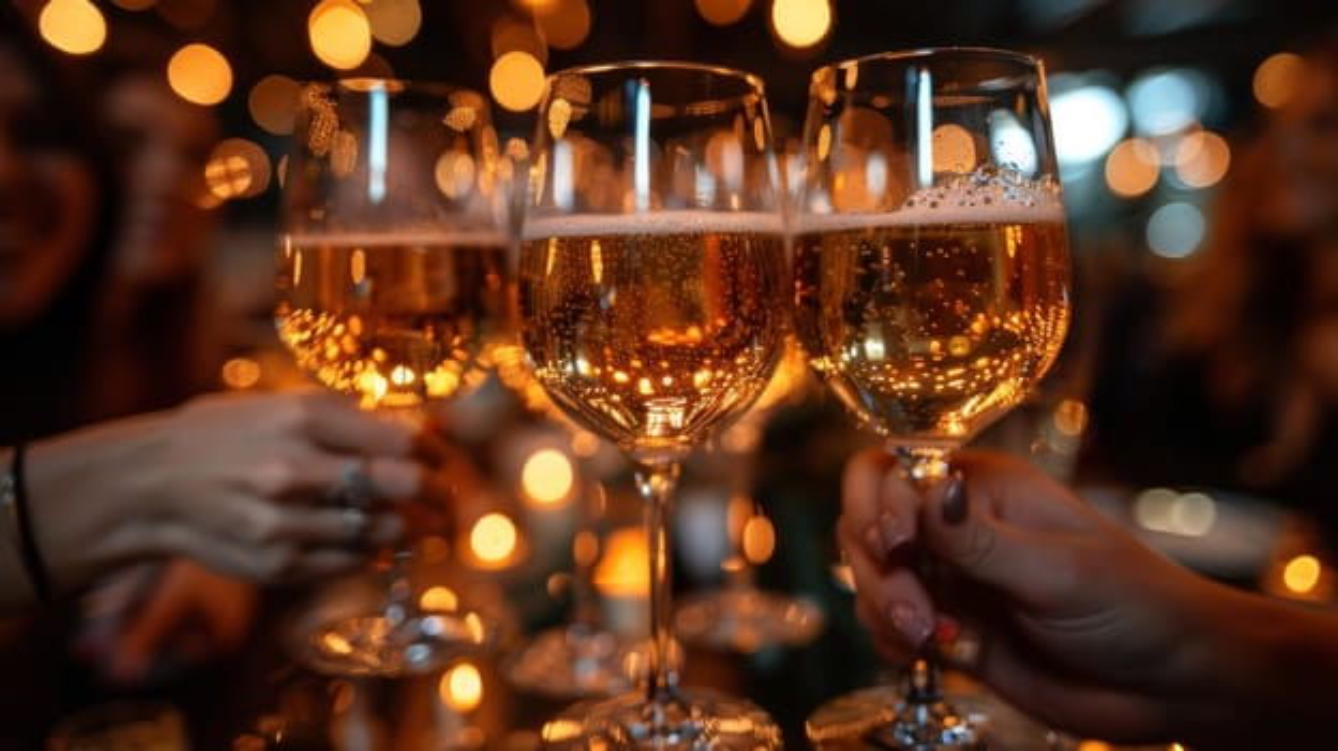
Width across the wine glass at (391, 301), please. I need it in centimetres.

roughly 8.0 cm

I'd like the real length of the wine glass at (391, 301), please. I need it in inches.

roughly 8.0 in

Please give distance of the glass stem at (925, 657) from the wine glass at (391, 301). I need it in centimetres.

roughly 21.4 cm

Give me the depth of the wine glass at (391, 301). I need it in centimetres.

roughly 58.0 cm

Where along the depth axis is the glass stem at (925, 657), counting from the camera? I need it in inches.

roughly 19.9 in

